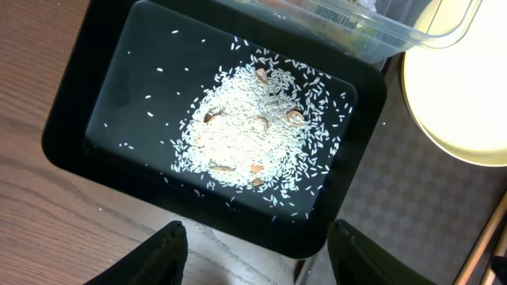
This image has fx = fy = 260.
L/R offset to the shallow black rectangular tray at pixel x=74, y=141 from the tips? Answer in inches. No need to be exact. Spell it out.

Seven inches to the left

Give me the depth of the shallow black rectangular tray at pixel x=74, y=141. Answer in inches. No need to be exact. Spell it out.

Ten inches

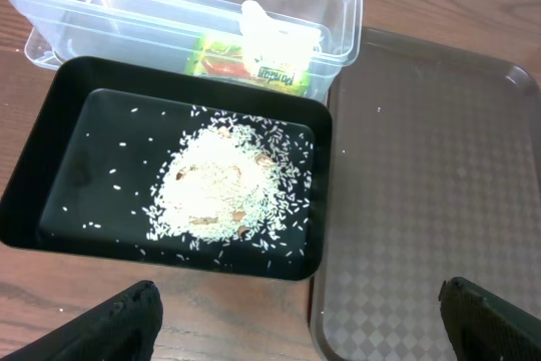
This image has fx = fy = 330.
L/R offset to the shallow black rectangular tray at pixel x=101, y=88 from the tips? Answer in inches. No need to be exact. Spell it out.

Eight inches to the left

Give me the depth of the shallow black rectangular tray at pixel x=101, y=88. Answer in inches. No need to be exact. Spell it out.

Fourteen inches

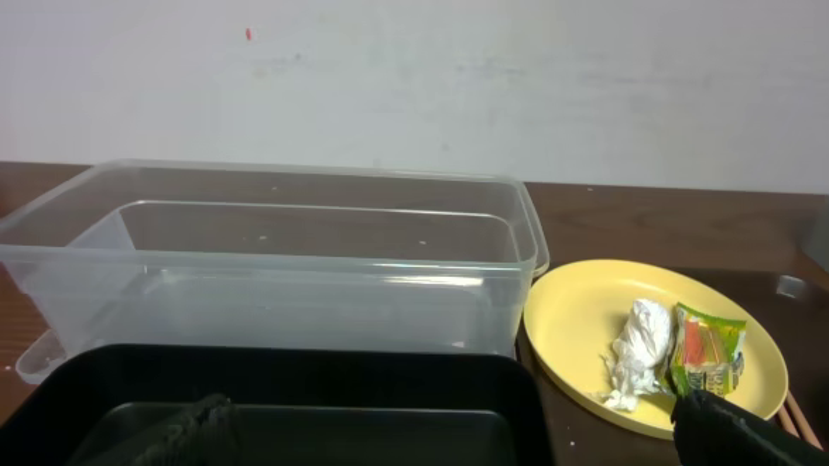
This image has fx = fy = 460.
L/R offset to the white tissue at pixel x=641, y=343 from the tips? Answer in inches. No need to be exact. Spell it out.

Five inches to the right

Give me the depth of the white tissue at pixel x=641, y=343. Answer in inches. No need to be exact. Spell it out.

Thirteen inches

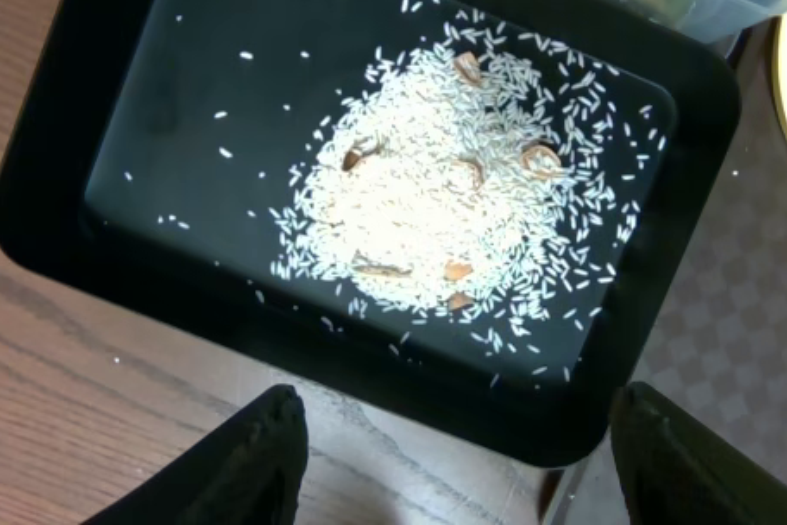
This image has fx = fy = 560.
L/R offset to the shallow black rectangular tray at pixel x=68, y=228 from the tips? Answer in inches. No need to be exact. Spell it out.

Seven inches to the left

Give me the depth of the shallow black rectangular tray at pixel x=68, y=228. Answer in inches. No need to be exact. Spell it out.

Ten inches

